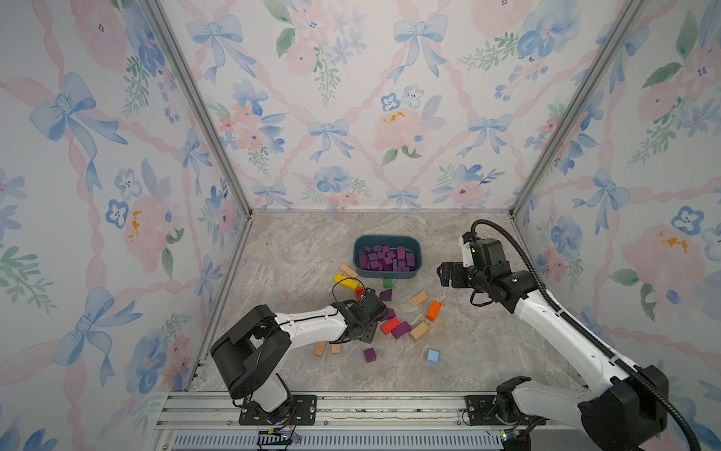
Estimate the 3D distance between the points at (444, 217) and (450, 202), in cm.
7.5
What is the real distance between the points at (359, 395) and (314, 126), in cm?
86.2
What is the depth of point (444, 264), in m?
0.743
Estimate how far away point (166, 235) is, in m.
0.762
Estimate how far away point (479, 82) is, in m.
0.864
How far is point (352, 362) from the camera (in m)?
0.841
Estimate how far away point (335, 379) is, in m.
0.810
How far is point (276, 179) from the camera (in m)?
1.143
